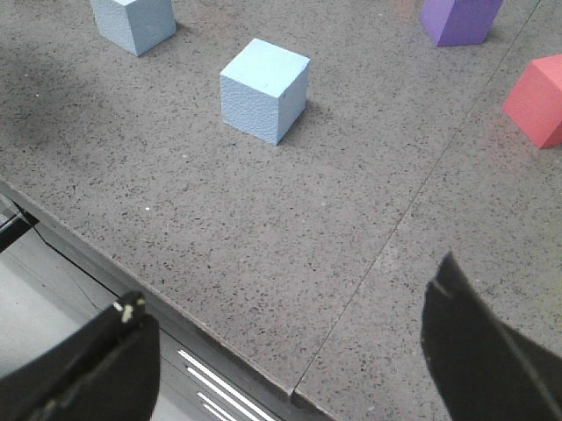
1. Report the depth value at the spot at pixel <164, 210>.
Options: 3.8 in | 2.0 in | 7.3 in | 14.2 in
14.2 in
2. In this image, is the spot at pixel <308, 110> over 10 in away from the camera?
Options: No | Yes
Yes
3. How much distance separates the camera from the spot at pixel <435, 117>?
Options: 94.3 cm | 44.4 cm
44.4 cm
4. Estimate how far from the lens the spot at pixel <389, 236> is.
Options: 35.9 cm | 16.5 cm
35.9 cm
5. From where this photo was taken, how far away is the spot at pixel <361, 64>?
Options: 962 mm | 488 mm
488 mm
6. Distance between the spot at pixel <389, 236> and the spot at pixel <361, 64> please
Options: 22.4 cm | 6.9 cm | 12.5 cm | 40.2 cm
22.4 cm
